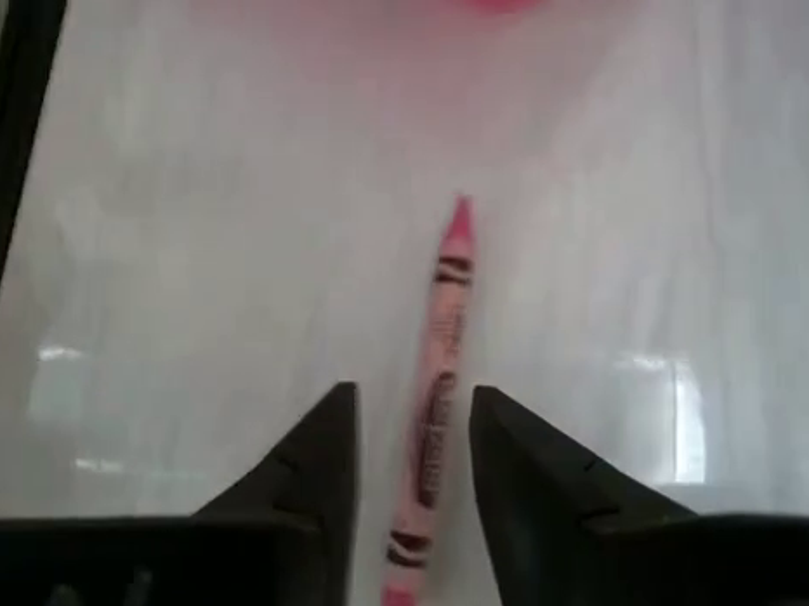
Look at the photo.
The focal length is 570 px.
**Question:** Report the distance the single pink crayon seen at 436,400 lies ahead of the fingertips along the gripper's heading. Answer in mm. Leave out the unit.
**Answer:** 20

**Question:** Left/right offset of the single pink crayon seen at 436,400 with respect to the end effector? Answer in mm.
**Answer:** right: 7

